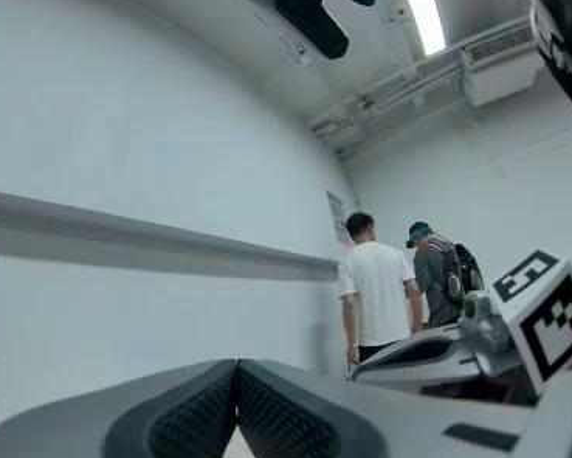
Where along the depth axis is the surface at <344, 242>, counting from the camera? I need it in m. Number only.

2.29

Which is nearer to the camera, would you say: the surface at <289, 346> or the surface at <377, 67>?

surface at <289, 346>

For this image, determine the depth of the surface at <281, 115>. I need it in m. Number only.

2.07

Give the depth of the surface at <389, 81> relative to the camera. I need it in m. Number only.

2.29

